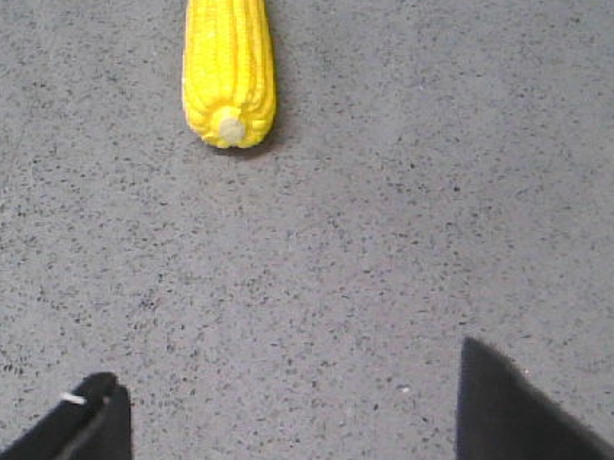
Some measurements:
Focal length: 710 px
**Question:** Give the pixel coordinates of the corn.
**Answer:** <230, 44>

